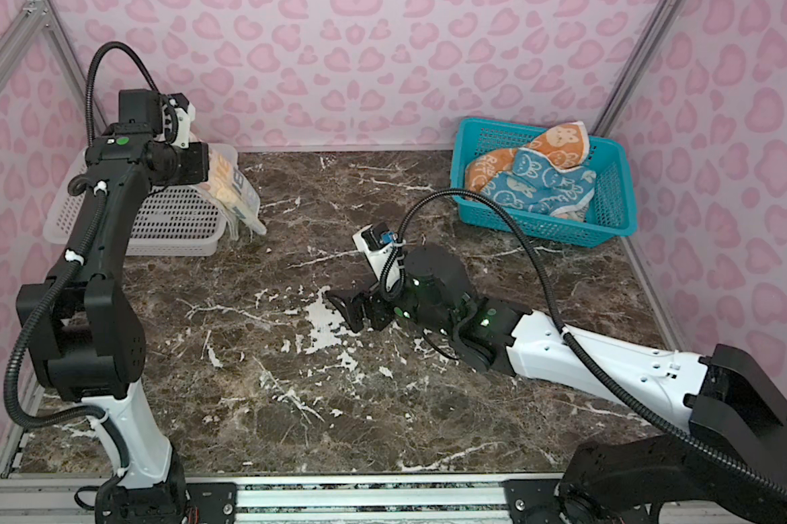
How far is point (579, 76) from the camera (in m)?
1.116
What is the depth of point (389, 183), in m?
1.169
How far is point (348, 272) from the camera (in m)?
1.015
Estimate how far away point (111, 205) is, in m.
0.563
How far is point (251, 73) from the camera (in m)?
1.107
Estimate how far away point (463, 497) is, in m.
0.765
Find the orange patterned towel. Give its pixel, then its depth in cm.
(562, 146), 109.1 cm
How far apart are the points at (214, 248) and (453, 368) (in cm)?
51.6
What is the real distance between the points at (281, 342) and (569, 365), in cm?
52.9
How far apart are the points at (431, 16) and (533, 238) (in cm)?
50.4
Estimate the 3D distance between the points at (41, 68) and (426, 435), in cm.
97.9
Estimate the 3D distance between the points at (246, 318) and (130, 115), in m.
0.449
